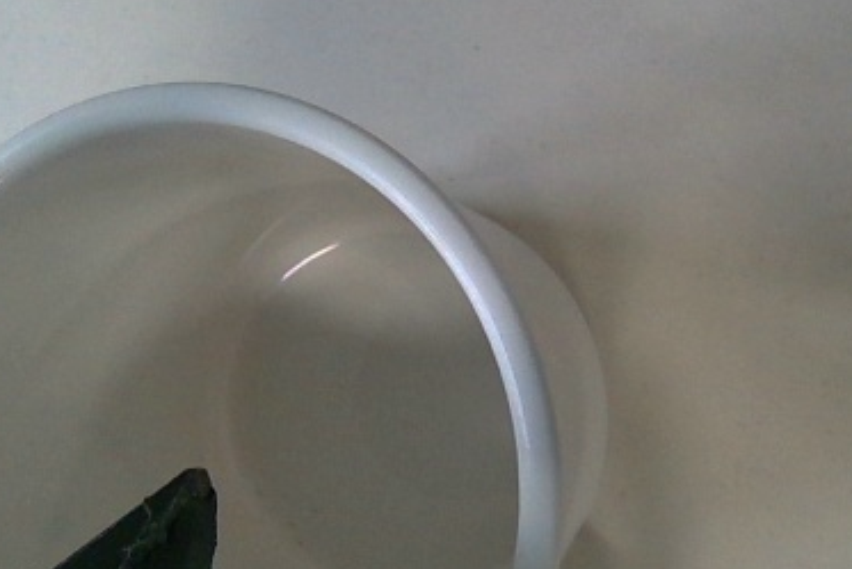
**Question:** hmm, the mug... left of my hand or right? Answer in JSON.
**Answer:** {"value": "left"}

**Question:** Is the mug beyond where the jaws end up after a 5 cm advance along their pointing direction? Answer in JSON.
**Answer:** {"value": true}

